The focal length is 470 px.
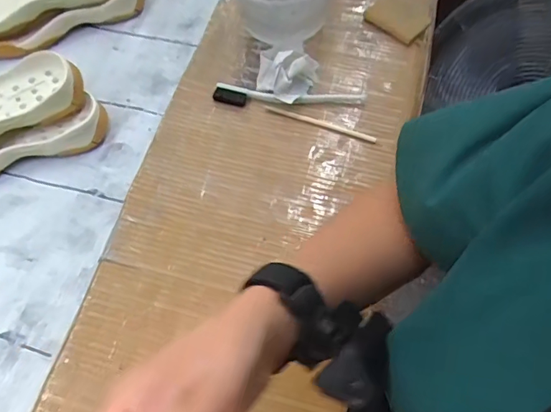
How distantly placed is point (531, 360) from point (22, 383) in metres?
0.42

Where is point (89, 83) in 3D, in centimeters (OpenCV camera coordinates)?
(-23.6, -15.4, 60.0)

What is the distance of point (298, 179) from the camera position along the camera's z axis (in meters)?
0.50

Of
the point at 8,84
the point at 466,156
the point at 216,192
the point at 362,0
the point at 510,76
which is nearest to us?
the point at 466,156

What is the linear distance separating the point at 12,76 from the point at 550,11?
3.204ft

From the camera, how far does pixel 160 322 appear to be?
42.1 centimetres

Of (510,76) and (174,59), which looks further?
(510,76)

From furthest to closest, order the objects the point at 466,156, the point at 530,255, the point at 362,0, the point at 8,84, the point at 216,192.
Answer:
the point at 362,0, the point at 8,84, the point at 216,192, the point at 466,156, the point at 530,255

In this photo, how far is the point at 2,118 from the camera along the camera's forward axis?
533 mm

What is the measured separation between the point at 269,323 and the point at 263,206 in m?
0.24

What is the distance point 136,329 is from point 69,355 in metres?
0.06

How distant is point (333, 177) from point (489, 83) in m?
0.75

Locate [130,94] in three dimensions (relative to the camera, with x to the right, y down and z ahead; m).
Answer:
(-0.185, -0.141, 0.603)

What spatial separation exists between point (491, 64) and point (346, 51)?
0.59 meters

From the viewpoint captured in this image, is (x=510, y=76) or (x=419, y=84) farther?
(x=510, y=76)

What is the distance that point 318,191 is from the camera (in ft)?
1.61

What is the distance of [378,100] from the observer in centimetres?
55.4

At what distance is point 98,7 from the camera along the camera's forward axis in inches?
25.88

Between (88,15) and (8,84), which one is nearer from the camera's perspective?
(8,84)

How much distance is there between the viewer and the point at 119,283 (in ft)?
1.44

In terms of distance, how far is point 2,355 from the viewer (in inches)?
17.07

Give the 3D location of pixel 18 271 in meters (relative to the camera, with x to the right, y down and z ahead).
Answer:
(-0.266, 0.069, 0.476)

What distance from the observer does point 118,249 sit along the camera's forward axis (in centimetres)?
45.5
